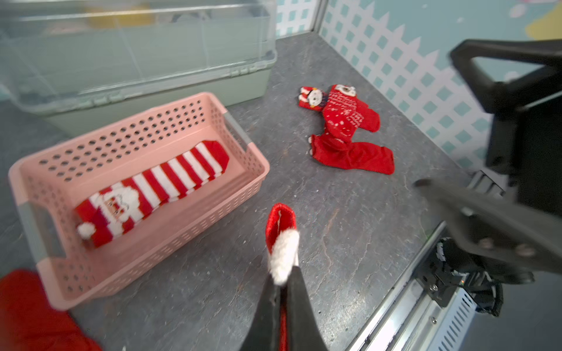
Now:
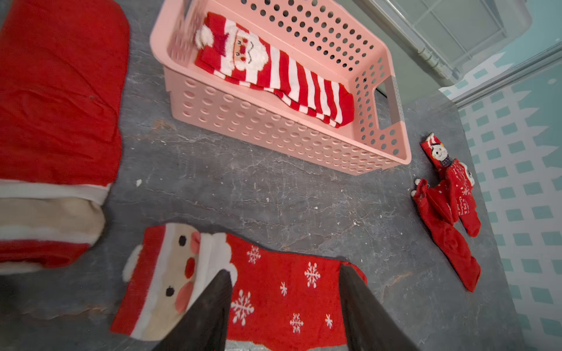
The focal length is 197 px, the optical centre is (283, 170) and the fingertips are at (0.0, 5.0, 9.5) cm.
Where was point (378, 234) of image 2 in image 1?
[299, 210]
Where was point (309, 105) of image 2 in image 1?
[190, 187]
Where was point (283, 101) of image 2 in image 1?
[171, 202]
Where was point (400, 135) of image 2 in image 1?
[254, 154]
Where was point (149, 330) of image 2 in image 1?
out of view
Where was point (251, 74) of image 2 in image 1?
[135, 214]
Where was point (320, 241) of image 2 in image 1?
[260, 259]
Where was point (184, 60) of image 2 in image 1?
[86, 260]
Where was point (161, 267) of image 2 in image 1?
out of view
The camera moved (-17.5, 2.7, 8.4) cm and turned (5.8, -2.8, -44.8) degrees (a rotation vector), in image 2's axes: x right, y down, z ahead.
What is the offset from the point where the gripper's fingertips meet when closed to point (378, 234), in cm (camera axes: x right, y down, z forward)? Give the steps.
Same point in image 1: (299, 210)
Lens distortion: small
Corrected for the turn = (299, 210) rotated by (-5.8, 2.8, 44.8) degrees = (267, 233)
Shift in x = 267 - 378 = -111 px
Pixels from centre = 267 - 283 = -16 px
Depth = (focal length * move right - pixels from centre * move ahead) / shift = (197 * (-17.5) - (-16) * 8.4) / (-111) = (-3447.5 - (-134.4)) / (-111) = -3313.1 / (-111) = 29.8 cm
Right of the camera: about 14.4 cm
Down from the camera: about 9.2 cm
From the fingertips = (right, down, depth) - fingertips = (14.4, 9.2, 29.8) - (0.0, 5.0, 9.5) = (14.4, 4.2, 20.3) cm
Would closing now pinch that exact spot? no
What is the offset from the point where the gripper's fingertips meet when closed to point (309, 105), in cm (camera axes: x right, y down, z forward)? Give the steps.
Same point in image 1: (190, 187)
Lens distortion: small
Corrected for the turn = (190, 187) rotated by (-5.8, 2.8, 44.8) degrees = (208, 139)
Shift in x = 208 - 309 = -101 px
Pixels from centre = 208 - 283 = -75 px
Depth = (focal length * move right - pixels from centre * move ahead) / shift = (197 * (-17.5) - (-75) * 8.4) / (-101) = (-3447.5 - (-630)) / (-101) = -2817.5 / (-101) = 27.9 cm
Right of the camera: about 3.7 cm
Down from the camera: about -8.6 cm
From the fingertips = (right, down, depth) - fingertips = (3.7, -8.6, 27.9) - (0.0, 5.0, 9.5) = (3.7, -13.6, 18.4) cm
Would closing now pinch that exact spot? no
